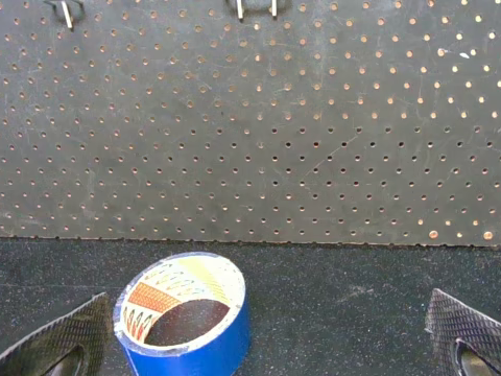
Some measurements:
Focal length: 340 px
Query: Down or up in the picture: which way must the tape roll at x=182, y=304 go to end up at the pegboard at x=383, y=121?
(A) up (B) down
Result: A
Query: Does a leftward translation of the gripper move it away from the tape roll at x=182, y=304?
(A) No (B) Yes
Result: A
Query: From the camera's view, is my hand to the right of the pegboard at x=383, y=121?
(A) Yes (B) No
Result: B
